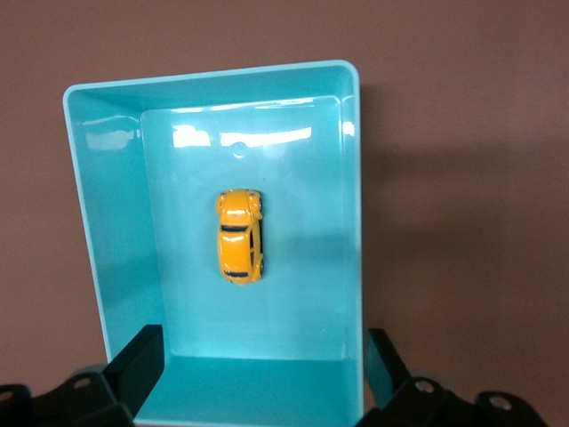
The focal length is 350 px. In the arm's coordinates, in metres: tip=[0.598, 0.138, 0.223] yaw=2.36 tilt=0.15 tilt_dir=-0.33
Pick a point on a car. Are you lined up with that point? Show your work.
Car: at (240, 235)
Where the gripper would land: (305, 241)
Gap right in the image ~ -0.063 m
Gap up in the image ~ 0.015 m
Image right, in the arm's axes = (cos(yaw), sin(yaw)) = (cos(2.36), sin(2.36)) = (-0.710, 0.704)
Image up, in the arm's axes = (-sin(yaw), cos(yaw)) = (-0.704, -0.710)
Move = gap right * image right + gap up * image up = -0.063 * (-0.710, 0.704) + 0.015 * (-0.704, -0.710) = (0.034, -0.055) m
Goal = tip + move = (0.598, 0.138) + (0.034, -0.055) = (0.632, 0.083) m
Length of the move = sqrt(0.034**2 + (-0.055)**2) = 0.065 m
Lined up (within 0.02 m)? 0.065 >= 0.02, so no
